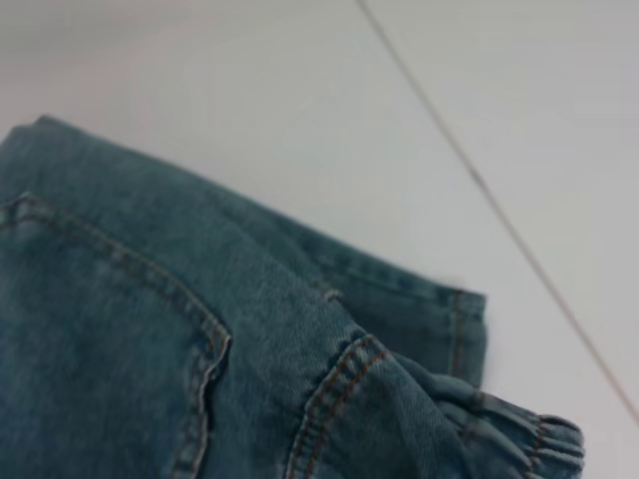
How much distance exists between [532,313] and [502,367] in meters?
0.043

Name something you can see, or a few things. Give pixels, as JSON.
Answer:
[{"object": "denim", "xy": [149, 340]}]

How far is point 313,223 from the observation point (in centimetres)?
31.5

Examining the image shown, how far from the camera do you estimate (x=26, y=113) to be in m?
0.278

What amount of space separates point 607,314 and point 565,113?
0.493 ft

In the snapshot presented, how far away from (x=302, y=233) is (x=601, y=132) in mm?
272

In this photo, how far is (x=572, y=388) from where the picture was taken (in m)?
0.343

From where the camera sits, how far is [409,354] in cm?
29.2

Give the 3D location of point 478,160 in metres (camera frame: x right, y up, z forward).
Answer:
(0.097, 0.051, 0.384)

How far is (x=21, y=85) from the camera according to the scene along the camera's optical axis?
0.927 ft

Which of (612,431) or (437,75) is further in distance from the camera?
(437,75)

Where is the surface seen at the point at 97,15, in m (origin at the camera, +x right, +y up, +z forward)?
(-0.117, 0.116, 0.312)

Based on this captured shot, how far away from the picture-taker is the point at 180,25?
33.0 centimetres

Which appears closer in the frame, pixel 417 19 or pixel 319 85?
pixel 319 85

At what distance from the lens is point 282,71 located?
1.139 ft

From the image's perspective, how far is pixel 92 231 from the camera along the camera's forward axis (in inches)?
9.23

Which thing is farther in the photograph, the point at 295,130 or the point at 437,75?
the point at 437,75

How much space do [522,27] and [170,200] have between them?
0.330m
